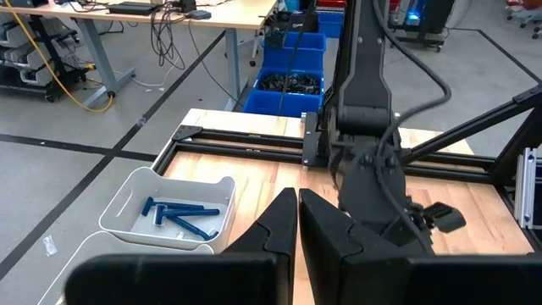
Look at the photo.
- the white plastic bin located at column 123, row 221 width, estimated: 203 millimeters
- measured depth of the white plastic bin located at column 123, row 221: 469 millimeters
